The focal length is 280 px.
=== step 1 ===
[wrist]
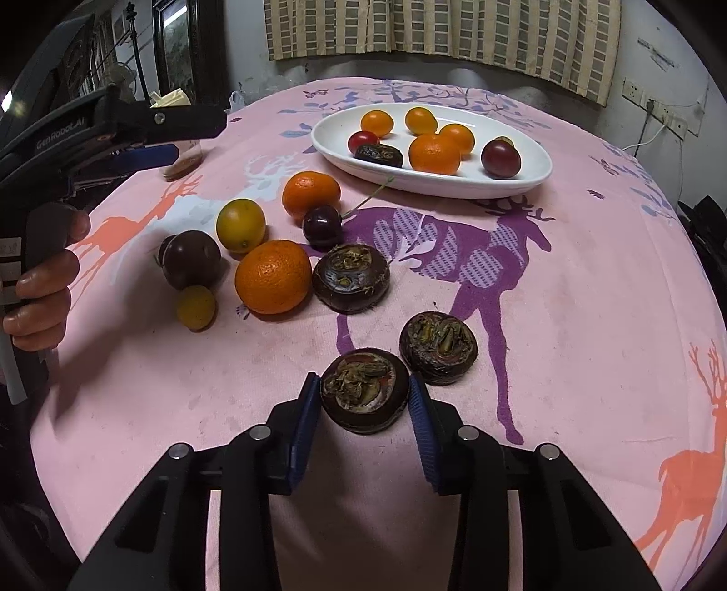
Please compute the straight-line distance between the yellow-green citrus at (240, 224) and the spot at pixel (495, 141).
My estimate is 9 in.
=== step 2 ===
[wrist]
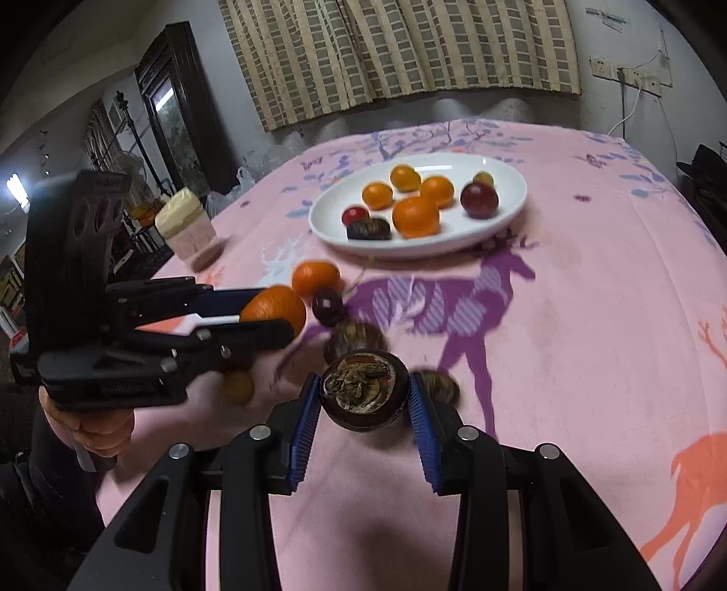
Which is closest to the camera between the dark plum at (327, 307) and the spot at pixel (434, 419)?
The spot at pixel (434, 419) is closer to the camera.
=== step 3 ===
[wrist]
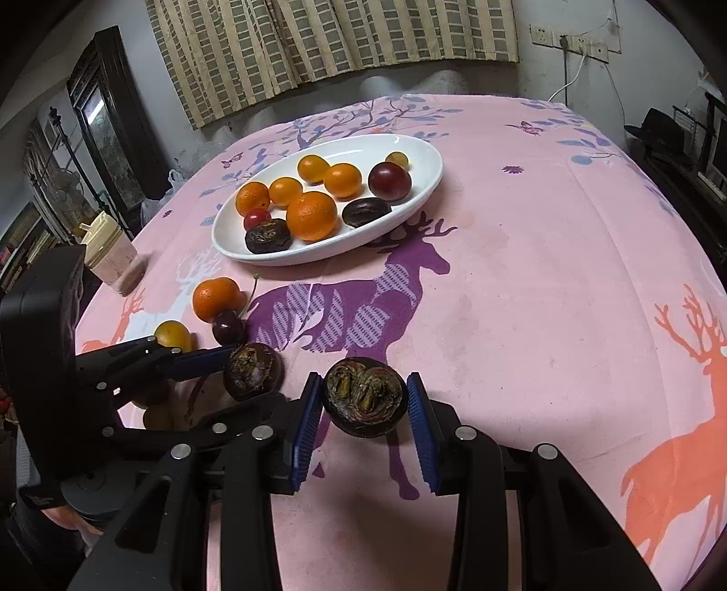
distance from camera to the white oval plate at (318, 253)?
8 in or so.
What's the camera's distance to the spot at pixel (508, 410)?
Its depth is about 5 in.
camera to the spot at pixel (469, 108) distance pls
The depth is 17 in.
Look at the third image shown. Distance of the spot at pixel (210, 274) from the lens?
About 11 in.
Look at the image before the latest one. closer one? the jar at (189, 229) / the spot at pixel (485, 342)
The spot at pixel (485, 342) is nearer.
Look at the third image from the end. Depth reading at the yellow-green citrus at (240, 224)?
7 in.
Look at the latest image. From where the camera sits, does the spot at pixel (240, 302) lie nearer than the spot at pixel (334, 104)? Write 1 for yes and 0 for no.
1
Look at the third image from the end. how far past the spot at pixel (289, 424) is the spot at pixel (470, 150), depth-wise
Roughly 6 in farther from the camera.
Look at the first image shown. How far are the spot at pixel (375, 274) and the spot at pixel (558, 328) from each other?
Around 5 in.
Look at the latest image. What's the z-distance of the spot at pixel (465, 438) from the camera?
Close to 3 in.
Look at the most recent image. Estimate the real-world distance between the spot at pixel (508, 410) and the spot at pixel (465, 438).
Just about 3 in.
